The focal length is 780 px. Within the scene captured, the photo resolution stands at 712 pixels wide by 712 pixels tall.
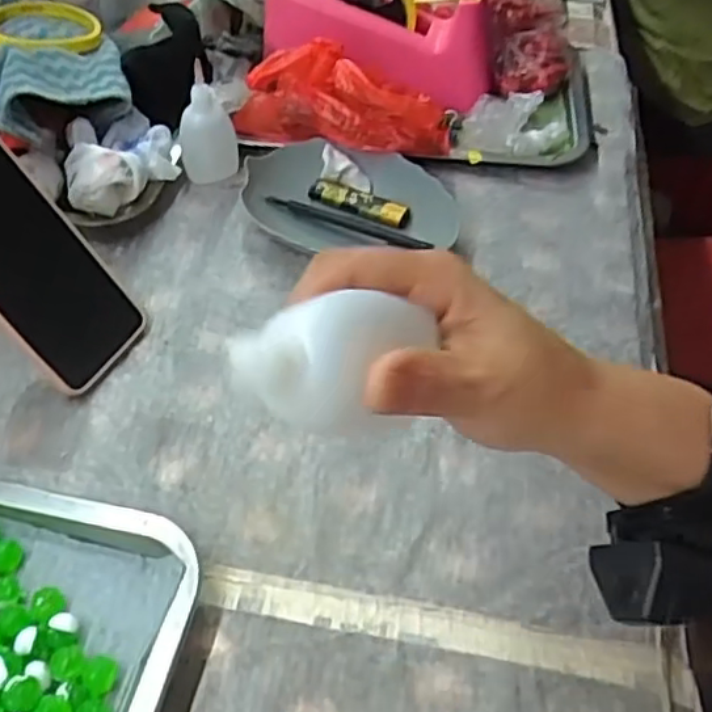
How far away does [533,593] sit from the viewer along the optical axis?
40.9 centimetres

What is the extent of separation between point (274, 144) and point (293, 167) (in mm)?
34

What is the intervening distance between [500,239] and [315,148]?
16.2 cm

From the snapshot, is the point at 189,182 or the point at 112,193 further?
the point at 189,182

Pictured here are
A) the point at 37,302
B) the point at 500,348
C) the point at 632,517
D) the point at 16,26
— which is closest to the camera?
the point at 500,348

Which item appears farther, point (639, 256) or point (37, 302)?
point (639, 256)

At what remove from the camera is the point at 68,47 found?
594 millimetres

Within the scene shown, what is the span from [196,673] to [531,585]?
17.0 cm

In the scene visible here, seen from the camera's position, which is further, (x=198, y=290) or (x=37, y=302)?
(x=198, y=290)

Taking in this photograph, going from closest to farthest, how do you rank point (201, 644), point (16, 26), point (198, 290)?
point (201, 644) < point (198, 290) < point (16, 26)

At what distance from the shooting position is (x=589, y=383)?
278 mm

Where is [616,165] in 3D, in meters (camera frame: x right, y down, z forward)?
(0.209, -0.153, 0.629)

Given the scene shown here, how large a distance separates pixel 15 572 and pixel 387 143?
1.277 ft

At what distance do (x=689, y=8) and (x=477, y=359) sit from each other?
36.44 inches

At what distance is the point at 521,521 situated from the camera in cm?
43.4

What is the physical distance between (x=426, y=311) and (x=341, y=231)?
0.327 meters

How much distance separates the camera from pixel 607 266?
0.560 meters

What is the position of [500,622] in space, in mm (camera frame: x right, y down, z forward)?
(70, 129, 401)

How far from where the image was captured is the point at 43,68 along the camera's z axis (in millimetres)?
547

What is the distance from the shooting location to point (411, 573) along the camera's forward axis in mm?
416

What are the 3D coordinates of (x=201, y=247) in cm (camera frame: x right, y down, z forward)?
(-11.4, -8.1, 56.9)

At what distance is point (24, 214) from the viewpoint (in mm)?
464

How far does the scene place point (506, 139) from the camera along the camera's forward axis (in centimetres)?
61.3
